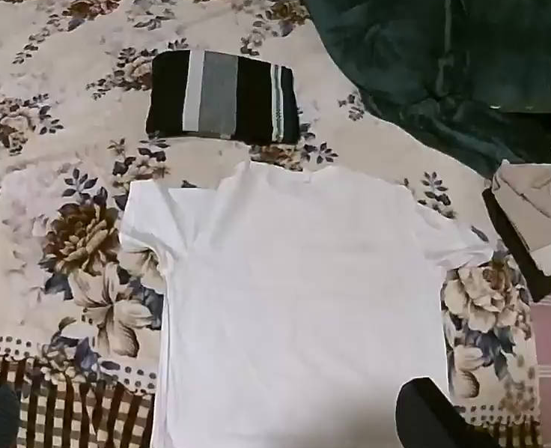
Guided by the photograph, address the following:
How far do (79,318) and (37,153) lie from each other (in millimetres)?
352

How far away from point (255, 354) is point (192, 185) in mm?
318

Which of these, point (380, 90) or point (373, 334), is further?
point (380, 90)

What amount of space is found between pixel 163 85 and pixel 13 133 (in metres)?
0.318

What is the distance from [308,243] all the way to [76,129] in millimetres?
491

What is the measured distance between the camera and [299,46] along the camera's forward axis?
3.313 feet

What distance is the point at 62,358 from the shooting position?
1.939 feet

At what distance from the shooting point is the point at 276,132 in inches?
33.31

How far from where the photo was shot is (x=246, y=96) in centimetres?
86.1

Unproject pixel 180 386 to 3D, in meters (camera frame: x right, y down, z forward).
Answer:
(-0.126, 0.223, 0.590)

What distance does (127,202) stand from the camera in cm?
74.3

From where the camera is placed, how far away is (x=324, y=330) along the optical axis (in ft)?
2.140

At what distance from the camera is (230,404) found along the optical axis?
0.584 meters

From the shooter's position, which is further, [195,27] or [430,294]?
[195,27]

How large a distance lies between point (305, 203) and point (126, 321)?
0.350 metres

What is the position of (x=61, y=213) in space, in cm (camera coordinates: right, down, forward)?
(-36.2, -2.1, 71.9)

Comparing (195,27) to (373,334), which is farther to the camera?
(195,27)

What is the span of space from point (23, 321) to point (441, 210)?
29.22 inches

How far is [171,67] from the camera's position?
85.1 cm

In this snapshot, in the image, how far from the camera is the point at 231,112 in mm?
835

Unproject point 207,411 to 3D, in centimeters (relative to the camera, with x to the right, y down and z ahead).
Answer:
(-8.6, 25.2, 57.6)
